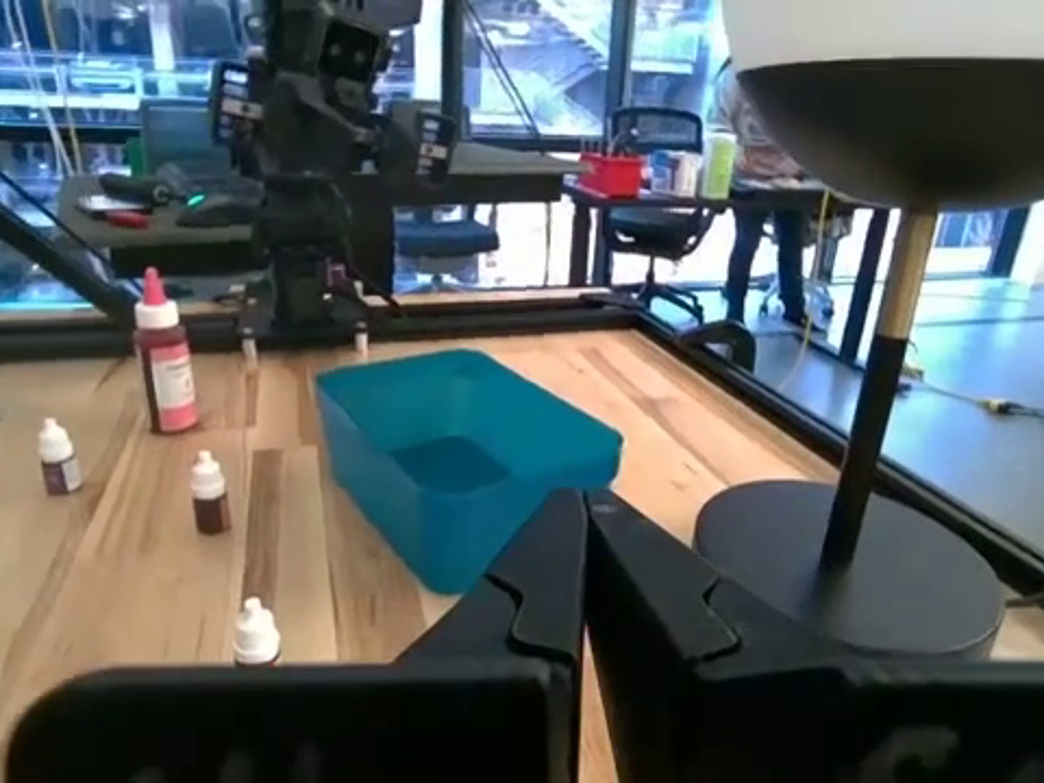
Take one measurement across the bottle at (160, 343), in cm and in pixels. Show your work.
Physical span ≈ 11.8 cm
Edge pixels: (147, 268), (177, 431)
Span in the image = √((177 − 147)² + (431 − 268)²) = 166 px
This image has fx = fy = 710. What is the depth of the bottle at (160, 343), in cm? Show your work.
Depth = focal length × physical span ÷ span in the image = 710 × 11.8 ÷ 166 = 50.5 cm
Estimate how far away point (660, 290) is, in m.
3.686
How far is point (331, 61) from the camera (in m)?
0.518
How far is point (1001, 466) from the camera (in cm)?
232.5
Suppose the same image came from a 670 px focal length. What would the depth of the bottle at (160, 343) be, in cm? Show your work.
Depth = focal length × physical span ÷ span in the image = 670 × 11.8 ÷ 166 = 47.6 cm
